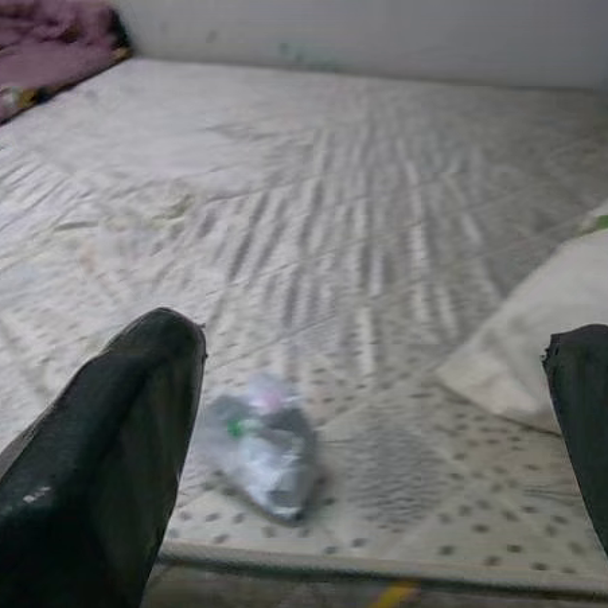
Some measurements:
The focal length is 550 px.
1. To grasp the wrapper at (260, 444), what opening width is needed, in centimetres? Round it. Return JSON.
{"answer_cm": 8}
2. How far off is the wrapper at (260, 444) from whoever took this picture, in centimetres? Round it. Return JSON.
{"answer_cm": 32}
